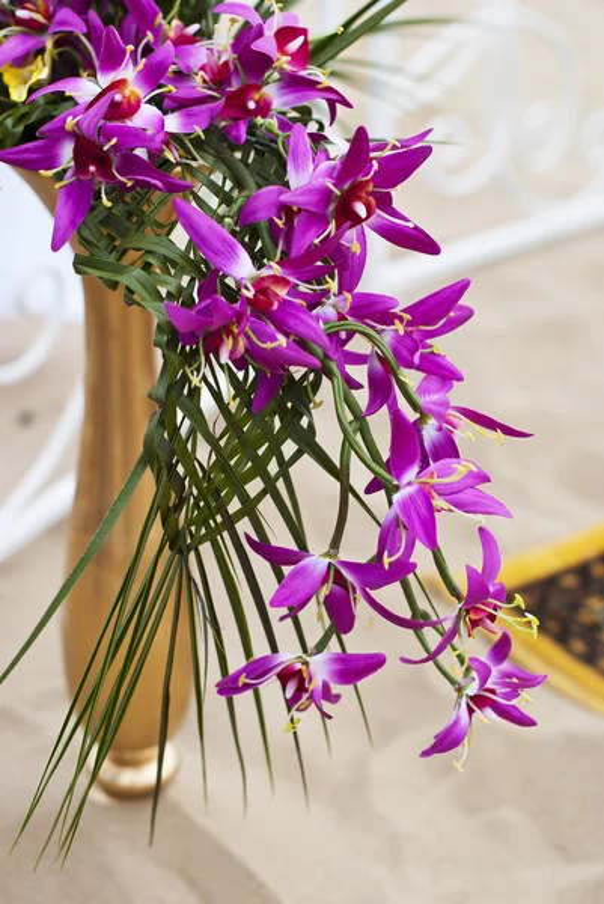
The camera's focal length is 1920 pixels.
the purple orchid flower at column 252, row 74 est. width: 8.9 cm
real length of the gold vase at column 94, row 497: 45.9 cm
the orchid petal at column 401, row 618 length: 4.6 cm
